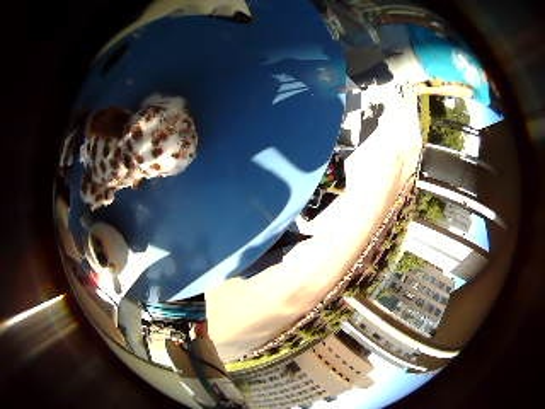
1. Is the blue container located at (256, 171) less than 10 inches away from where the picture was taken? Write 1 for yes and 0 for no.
1
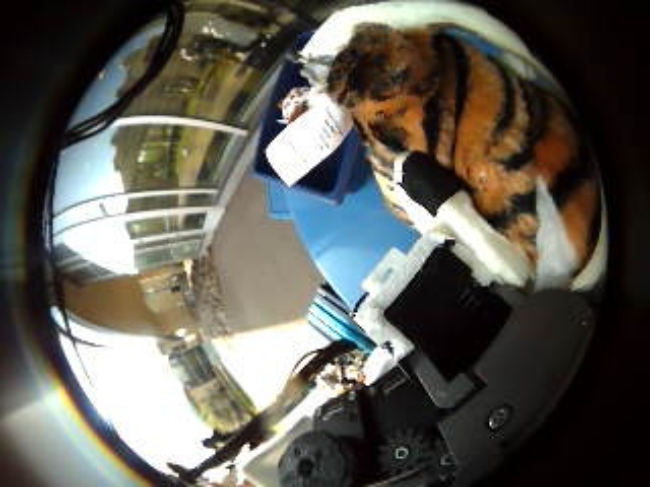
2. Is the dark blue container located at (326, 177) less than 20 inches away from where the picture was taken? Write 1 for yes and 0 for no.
1
